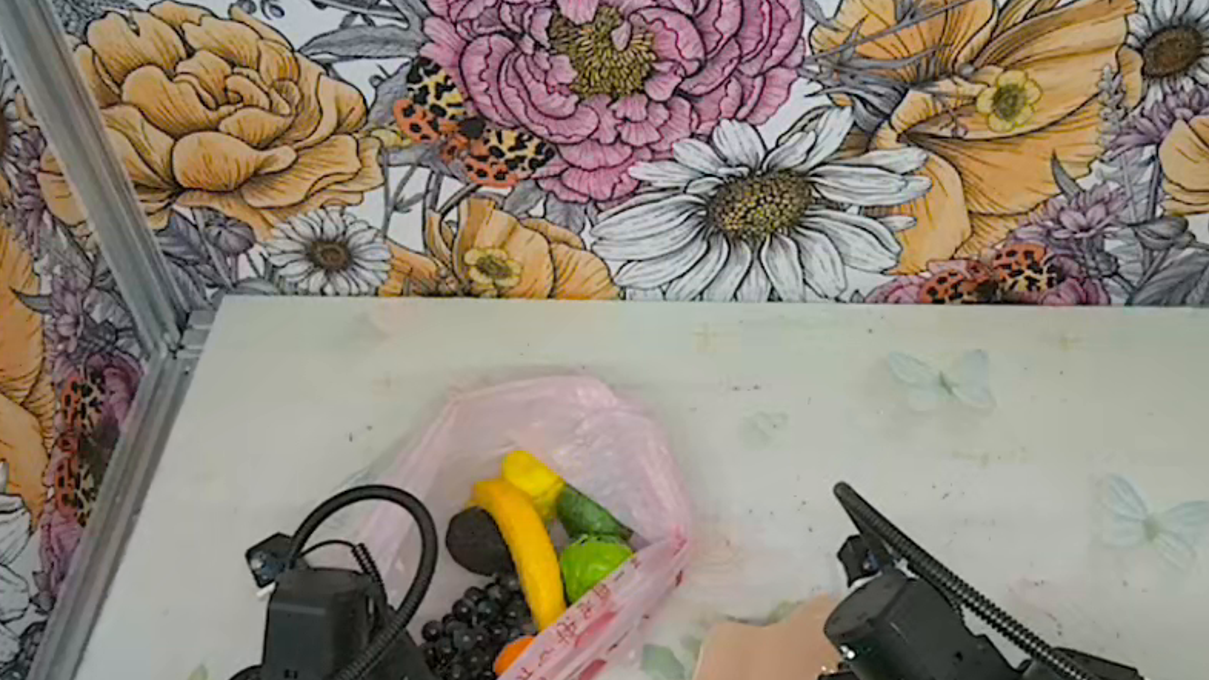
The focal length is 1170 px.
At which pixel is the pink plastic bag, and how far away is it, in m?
(557, 510), 1.033 m
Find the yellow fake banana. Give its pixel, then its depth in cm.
(529, 534), 98.7 cm
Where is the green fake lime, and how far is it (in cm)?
(589, 562), 96.1 cm
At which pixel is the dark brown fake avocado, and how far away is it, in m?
(472, 537), 0.995 m
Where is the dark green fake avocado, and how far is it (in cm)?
(582, 516), 100.9 cm
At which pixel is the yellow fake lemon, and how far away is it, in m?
(522, 468), 1.036 m
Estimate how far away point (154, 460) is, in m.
1.138
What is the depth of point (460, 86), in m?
1.071
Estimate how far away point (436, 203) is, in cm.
117.1
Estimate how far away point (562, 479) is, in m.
1.010
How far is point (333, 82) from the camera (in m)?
1.064
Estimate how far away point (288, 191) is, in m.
1.159
